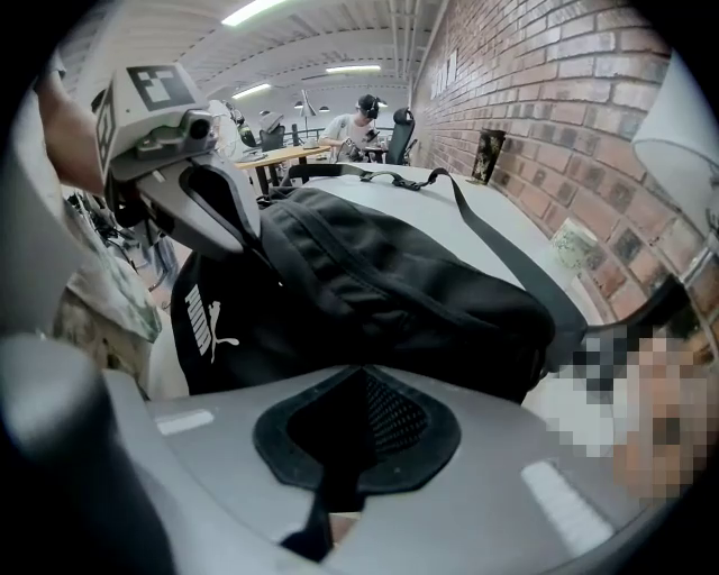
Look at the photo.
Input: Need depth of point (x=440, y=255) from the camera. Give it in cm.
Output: 11.9 cm
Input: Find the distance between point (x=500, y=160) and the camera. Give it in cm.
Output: 40.9 cm
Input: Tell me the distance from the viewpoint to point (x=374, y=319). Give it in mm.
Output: 99 mm
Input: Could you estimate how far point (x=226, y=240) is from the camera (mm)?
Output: 99 mm
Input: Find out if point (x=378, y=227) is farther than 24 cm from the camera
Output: No
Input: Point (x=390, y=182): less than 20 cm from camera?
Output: No
